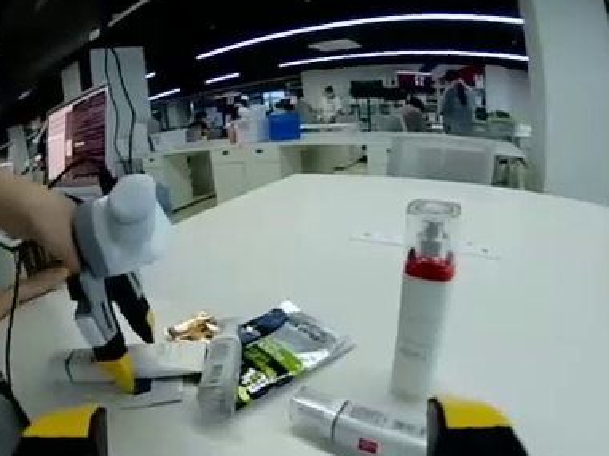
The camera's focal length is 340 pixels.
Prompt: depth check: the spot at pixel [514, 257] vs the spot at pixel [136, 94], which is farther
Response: the spot at pixel [136, 94]

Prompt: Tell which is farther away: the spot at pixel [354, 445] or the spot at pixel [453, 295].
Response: the spot at pixel [453, 295]

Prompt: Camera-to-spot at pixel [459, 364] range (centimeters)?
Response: approx. 29.1 cm

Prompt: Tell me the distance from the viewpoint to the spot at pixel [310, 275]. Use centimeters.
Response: approx. 50.0 cm

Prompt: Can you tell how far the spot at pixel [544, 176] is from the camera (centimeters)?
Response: approx. 208.6 cm

